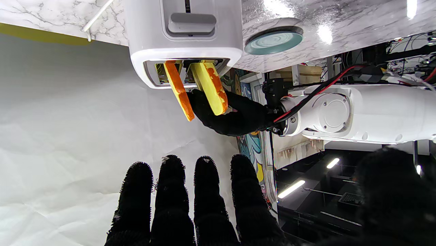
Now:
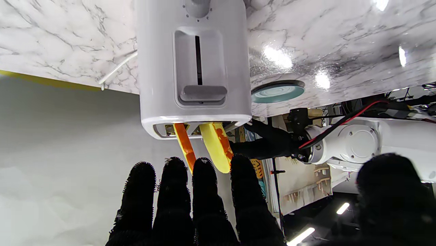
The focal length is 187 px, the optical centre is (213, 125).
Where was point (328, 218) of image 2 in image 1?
[319, 172]
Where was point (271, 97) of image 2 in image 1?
[268, 48]
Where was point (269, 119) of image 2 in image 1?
[266, 75]
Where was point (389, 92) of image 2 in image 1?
[391, 41]
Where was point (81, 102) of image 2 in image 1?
[69, 57]
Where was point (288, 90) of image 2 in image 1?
[286, 38]
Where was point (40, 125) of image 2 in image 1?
[31, 82]
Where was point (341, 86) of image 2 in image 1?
[341, 34]
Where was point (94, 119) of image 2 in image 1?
[85, 75]
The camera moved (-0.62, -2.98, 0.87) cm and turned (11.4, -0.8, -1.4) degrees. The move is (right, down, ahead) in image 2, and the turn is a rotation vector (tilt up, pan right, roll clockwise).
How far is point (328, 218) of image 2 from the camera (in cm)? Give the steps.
In image 1: (319, 172)
Lens distortion: small
Without the rotation = (319, 172) rotated by (-11.4, 0.8, 1.4) degrees = (329, 218)
Disparity in x = 329 - 328 = 1 px, too small to triangulate
Depth ≈ 465.3 cm
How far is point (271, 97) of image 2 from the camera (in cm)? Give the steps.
In image 1: (268, 48)
Lens distortion: small
Without the rotation = (268, 48) rotated by (-11.4, 0.8, 1.4) degrees = (269, 90)
Disparity in y = 90 - 97 = -7 px, too small to triangulate
Depth ≈ 68.7 cm
